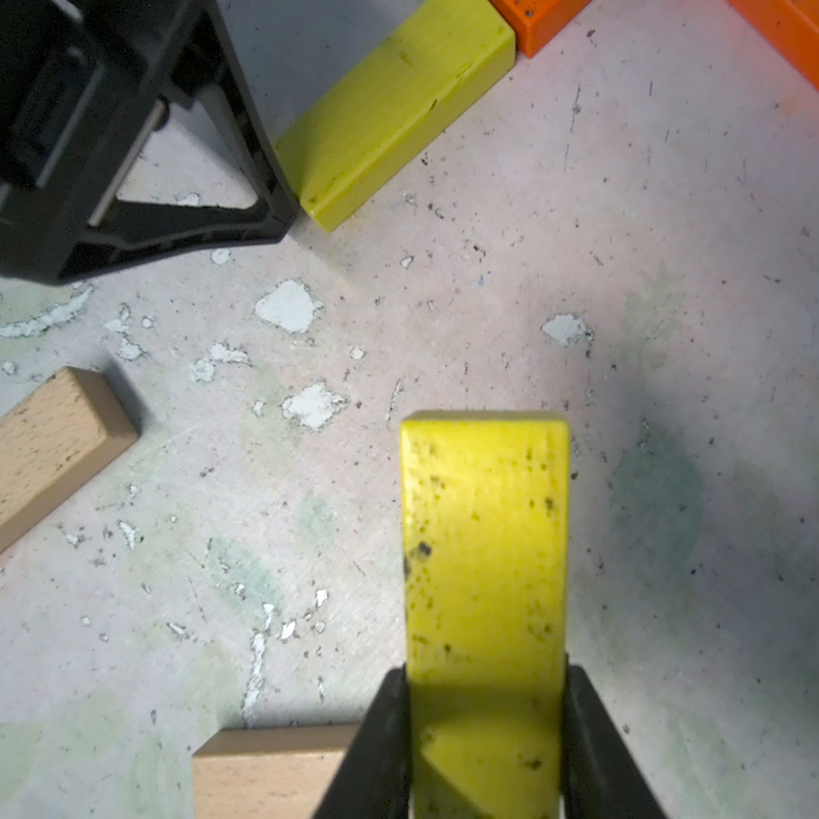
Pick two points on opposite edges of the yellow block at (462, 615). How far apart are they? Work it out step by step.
Actual span ≈ 2.8 cm
Edge pixels: (407, 615), (564, 615)
Span in pixels = 564 − 407 = 157 px
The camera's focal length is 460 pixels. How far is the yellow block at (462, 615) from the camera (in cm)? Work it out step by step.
Depth = focal length × actual span / span in pixels = 460 × 2.8 / 157 = 8.2 cm
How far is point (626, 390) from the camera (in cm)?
16.0
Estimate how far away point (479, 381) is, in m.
0.16
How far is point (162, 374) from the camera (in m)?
0.17
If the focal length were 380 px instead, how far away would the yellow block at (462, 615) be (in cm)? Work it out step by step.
Depth = focal length × actual span / span in pixels = 380 × 2.8 / 157 = 6.8 cm
